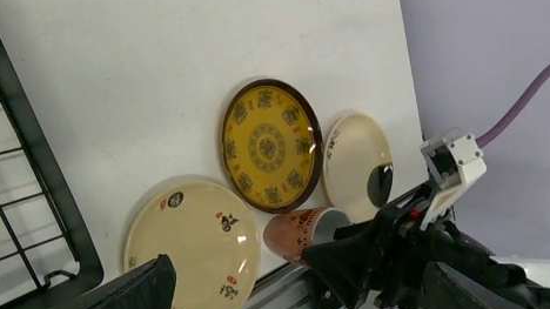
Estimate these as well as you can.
Can you say whether the gripper must move left to come in line with the dish rack at (x=18, y=246), which is not moving? (yes/no) Yes.
If the gripper's fingertips can go 160mm, is the yellow plate at (x=272, y=138) too far away to reach in a straight line? (yes/no) Yes.
Compared to the yellow plate at (x=272, y=138), is the dish rack at (x=18, y=246) down or up on screen? Down.
When the yellow plate at (x=272, y=138) is the comparison point, does the dish rack at (x=18, y=246) sit closer to the camera or farther from it? Closer.
